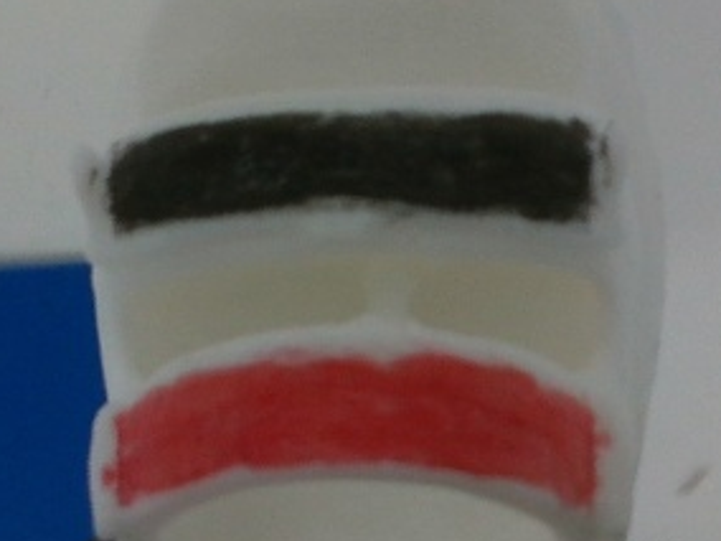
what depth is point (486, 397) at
8.7 centimeters
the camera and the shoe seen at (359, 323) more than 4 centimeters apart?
yes
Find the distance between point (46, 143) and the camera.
19.3 centimeters
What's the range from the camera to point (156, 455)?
8.8 centimeters
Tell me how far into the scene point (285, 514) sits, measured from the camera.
8.5 centimeters
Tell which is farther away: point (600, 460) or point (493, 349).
point (600, 460)
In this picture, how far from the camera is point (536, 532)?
9.1 centimeters
